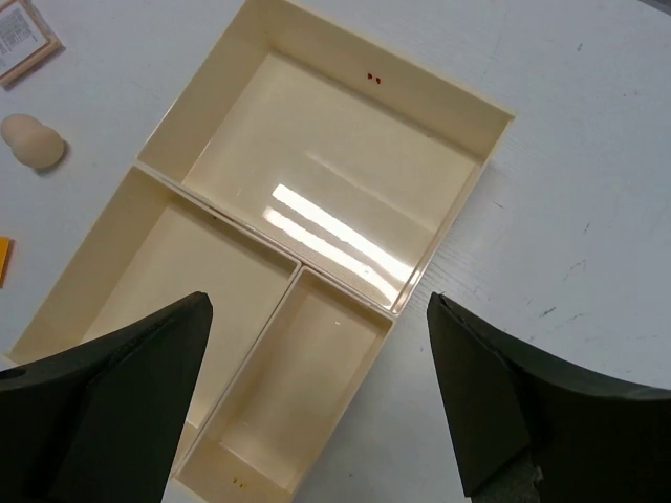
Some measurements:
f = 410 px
Input: Is point (273, 221) out past 20 cm from the camera? Answer yes or no.
Output: yes
Input: the depth at point (238, 339)?
Output: From where the picture was taken, point (238, 339) is about 34.2 cm away.
Input: what is distance between point (238, 339) and point (273, 221)
Output: The direct distance between point (238, 339) and point (273, 221) works out to 10.4 cm.
Input: how far point (222, 346) from point (37, 202)
Output: Measured in 3D, the distance from point (222, 346) to point (37, 202) is 22.5 cm.
